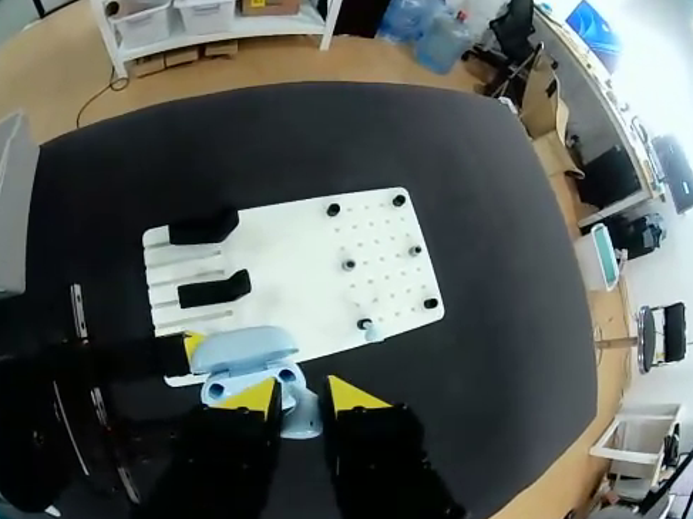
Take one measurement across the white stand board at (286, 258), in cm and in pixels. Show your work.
Real span ≈ 15.6 cm
Edge pixels: (276, 205), (307, 358)
Span in the image = √((307 - 276)² + (358 - 205)²) = 156 px
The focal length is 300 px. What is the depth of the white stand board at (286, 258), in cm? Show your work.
Depth = focal length × real span / span in the image = 300 × 15.6 / 156 = 30.0 cm
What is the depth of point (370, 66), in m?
1.41
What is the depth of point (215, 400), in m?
0.13
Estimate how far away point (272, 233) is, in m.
0.30
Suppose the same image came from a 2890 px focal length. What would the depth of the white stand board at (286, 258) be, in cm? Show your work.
Depth = focal length × real span / span in the image = 2890 × 15.6 / 156 = 289.0 cm
